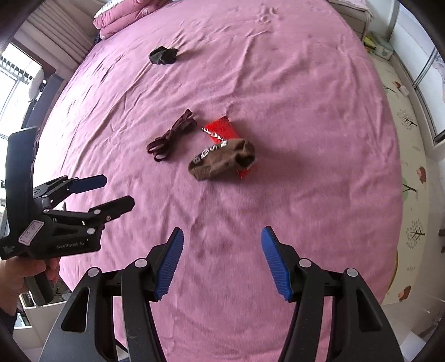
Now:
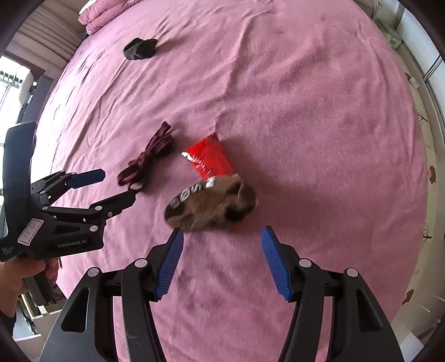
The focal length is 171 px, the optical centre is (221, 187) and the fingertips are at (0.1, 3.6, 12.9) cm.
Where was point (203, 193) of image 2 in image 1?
[218, 150]
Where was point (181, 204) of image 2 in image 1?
[201, 160]
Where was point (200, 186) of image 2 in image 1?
[216, 147]
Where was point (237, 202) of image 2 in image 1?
[243, 152]
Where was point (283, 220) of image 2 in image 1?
[275, 172]
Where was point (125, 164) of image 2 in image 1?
[152, 140]
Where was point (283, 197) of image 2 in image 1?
[274, 157]
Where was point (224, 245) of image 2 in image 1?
[231, 193]
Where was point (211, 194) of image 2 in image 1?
[224, 150]
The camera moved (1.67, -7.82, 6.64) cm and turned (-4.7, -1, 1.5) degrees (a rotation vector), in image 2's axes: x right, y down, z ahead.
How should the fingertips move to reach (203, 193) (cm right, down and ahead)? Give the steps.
Same point in image 1: (218, 150)
Lens distortion: small
Without the rotation = (218, 150) rotated by (4.7, 1, -1.5) degrees = (220, 135)
Shift in y = 135 − 193 = -58 px
Pixels from centre = 135 − 187 = -52 px
Depth = (focal length × move down − pixels from centre × move ahead) ÷ shift = (171 × (-7.82) − (-52) × 6.64) ÷ (-58) = (-1337.22 − (-345.28)) ÷ (-58) = -991.94 ÷ (-58) = 17.1 cm
Right of the camera = (x − centre x) × depth ÷ focal length = (203 − 221) × 17.1 ÷ 171 = -1.8 cm
Down from the camera = (y − centre y) × depth ÷ focal length = (193 − 187) × 17.1 ÷ 171 = 0.6 cm
Offset = (right, down, depth) − fingertips = (-1.8, 0.6, 17.1) − (0.1, 3.6, 12.9) = (-1.9, -3.0, 4.2) cm
Between the fingers? no
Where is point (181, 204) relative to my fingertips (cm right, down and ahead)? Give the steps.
Same point in image 1: (201, 160)
Lens distortion: small
Without the rotation = (201, 160) rotated by (4.7, 1, -1.5) degrees = (203, 146)
Shift in y = 146 − 204 = -58 px
Pixels from centre = 146 − 187 = -41 px
Depth = (focal length × move down − pixels from centre × move ahead) ÷ shift = (171 × (-7.82) − (-41) × 6.64) ÷ (-58) = (-1337.22 − (-272.24)) ÷ (-58) = -1064.98 ÷ (-58) = 18.4 cm
Right of the camera = (x − centre x) × depth ÷ focal length = (181 − 221) × 18.4 ÷ 171 = -4.3 cm
Down from the camera = (y − centre y) × depth ÷ focal length = (204 − 187) × 18.4 ÷ 171 = 1.8 cm
Offset = (right, down, depth) − fingertips = (-4.3, 1.8, 18.4) − (0.1, 3.6, 12.9) = (-4.4, -1.8, 5.5) cm
Between the fingers? no
